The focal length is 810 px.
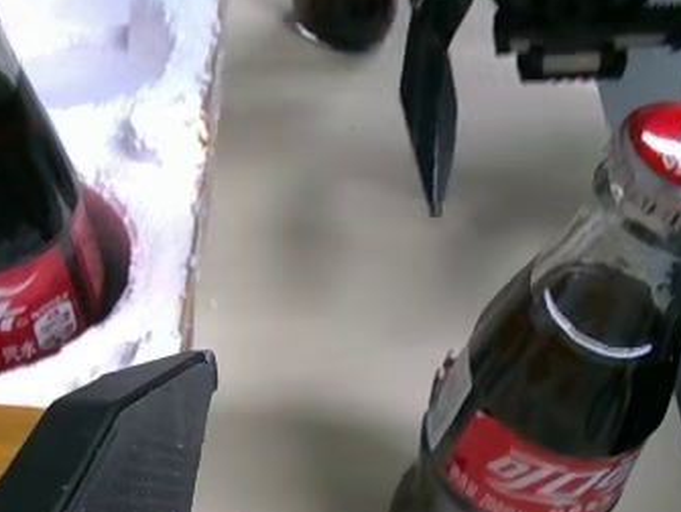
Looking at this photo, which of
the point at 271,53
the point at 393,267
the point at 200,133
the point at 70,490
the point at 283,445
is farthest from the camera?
the point at 271,53

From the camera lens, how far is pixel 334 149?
38.0 centimetres

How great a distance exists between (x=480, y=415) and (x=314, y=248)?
0.565 feet

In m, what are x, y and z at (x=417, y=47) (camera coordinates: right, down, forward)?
(0.026, -0.069, 0.273)

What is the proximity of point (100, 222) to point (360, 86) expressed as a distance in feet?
0.77

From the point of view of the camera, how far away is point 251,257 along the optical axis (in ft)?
1.08

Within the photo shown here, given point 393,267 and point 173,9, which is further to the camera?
point 393,267

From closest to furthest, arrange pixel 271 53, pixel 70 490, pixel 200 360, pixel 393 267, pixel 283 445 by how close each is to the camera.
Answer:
pixel 70 490, pixel 200 360, pixel 283 445, pixel 393 267, pixel 271 53

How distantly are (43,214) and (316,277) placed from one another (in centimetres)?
16.1

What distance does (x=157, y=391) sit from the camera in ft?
0.28

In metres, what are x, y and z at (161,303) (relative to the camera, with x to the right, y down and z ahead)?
(-0.041, 0.011, 0.190)

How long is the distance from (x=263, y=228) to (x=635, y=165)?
0.723 feet

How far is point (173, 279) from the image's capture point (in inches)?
7.69

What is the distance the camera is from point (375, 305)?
0.32 m

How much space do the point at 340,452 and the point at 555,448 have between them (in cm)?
12.3

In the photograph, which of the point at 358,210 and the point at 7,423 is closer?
the point at 7,423

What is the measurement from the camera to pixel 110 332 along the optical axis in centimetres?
18.4

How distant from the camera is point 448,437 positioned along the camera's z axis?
185 millimetres

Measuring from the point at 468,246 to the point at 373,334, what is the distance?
6.7 centimetres

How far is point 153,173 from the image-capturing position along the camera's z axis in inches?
8.47

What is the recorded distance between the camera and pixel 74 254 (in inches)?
7.29

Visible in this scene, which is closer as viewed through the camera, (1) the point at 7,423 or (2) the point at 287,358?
(1) the point at 7,423

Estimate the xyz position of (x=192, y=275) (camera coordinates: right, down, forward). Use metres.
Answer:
(-0.035, 0.005, 0.199)
